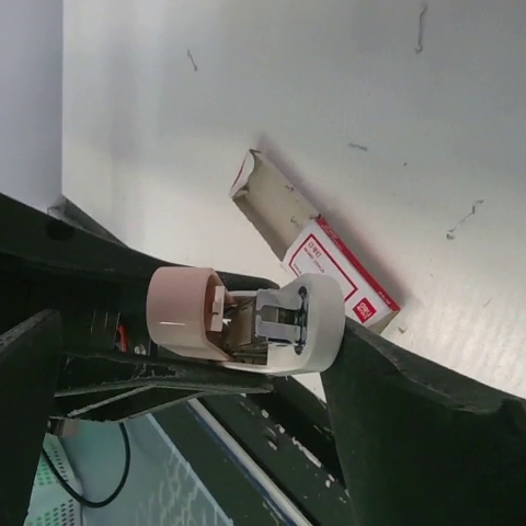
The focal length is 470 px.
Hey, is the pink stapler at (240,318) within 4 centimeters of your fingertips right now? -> yes
